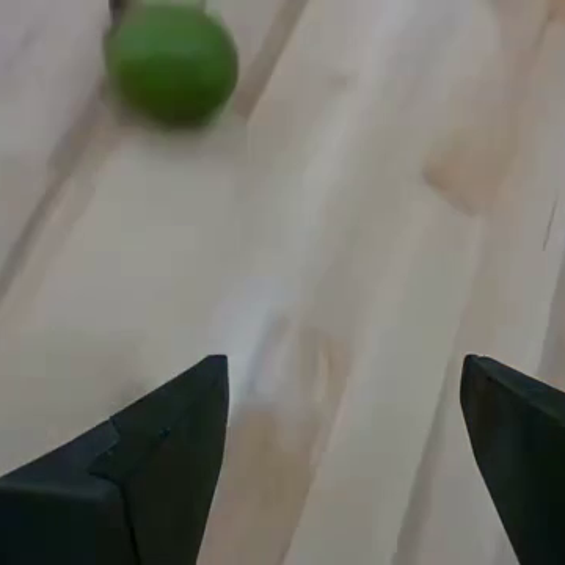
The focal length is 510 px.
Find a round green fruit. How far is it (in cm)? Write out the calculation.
Location: (168, 44)
Edge pixels: (105, 64), (237, 64)
Span in pixels = 237 - 105 = 132 px
Actual span ≈ 5.1 cm
Depth = focal length * actual span / span in pixels = 510 * 5.1 / 132 = 19.7 cm
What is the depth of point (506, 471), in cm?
8.7
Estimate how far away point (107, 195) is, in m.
0.212
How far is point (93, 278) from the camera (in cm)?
20.3
